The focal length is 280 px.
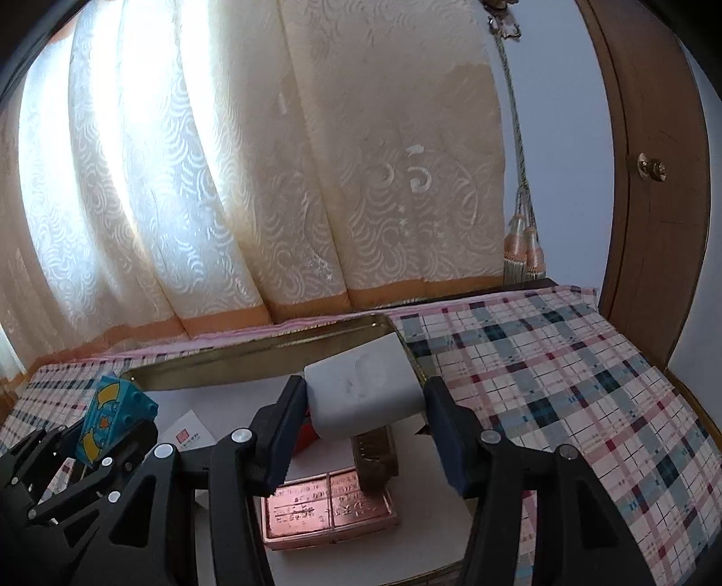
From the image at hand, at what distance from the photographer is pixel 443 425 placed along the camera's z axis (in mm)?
87

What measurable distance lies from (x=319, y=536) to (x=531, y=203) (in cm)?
44.4

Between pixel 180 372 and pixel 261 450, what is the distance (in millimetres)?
217

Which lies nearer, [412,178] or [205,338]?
[412,178]

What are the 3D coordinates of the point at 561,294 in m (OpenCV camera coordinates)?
(0.260, -0.021, 0.299)

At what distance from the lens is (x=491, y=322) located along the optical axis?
0.908 feet

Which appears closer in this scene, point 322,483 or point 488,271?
point 322,483

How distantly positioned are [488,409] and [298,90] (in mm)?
327

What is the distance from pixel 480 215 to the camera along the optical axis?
28.8 cm

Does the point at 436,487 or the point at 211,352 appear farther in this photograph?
the point at 211,352

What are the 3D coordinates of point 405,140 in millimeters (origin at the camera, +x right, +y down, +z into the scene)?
(41, -167, 234)

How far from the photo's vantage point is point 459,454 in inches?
2.78

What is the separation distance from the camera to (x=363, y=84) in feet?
0.649

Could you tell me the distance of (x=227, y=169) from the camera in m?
0.244

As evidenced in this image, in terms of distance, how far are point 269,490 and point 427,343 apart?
22.5 centimetres

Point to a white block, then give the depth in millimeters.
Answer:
(361, 392), 110 millimeters

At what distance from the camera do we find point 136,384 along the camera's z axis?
0.213 metres

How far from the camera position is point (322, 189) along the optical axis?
26.1 cm
